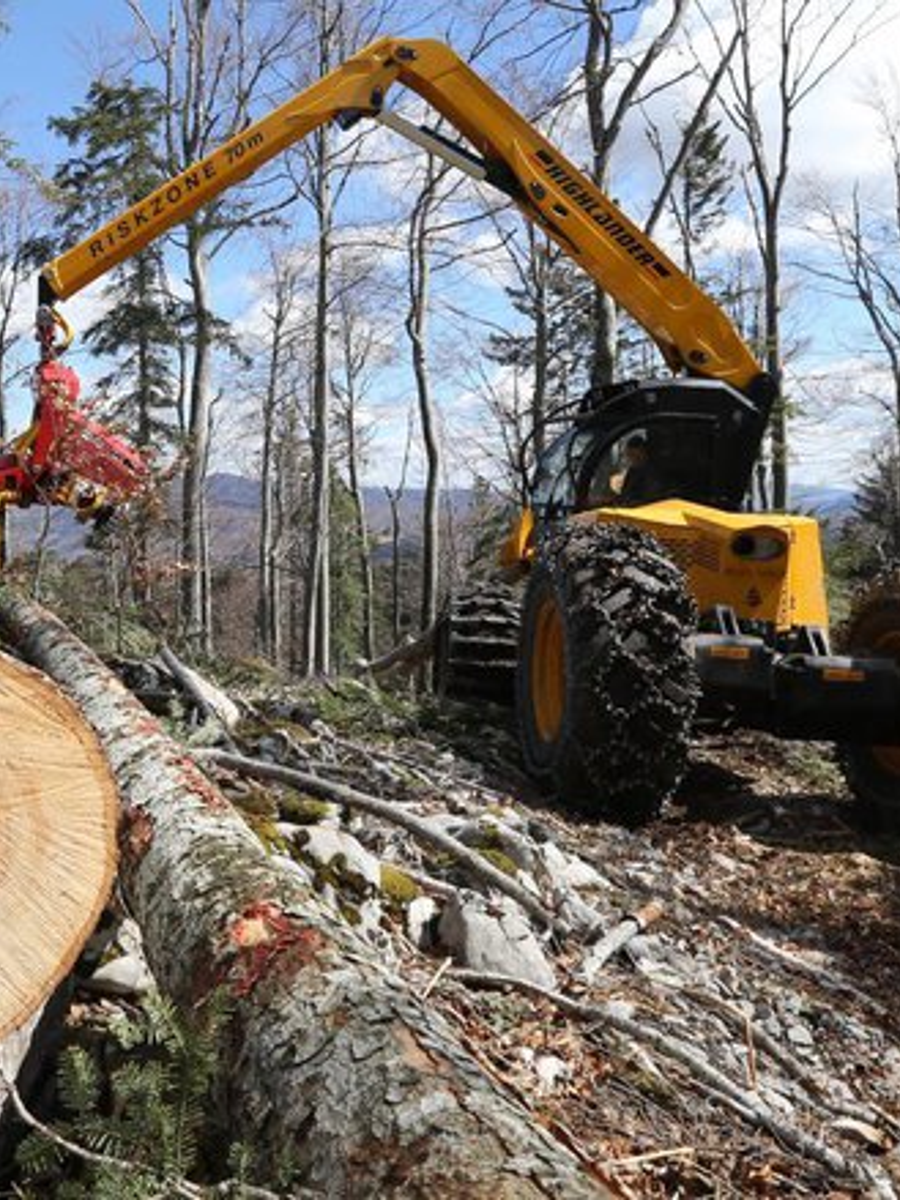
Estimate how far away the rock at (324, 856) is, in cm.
383.6
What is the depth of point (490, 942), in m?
3.365
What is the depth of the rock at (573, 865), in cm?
434.4
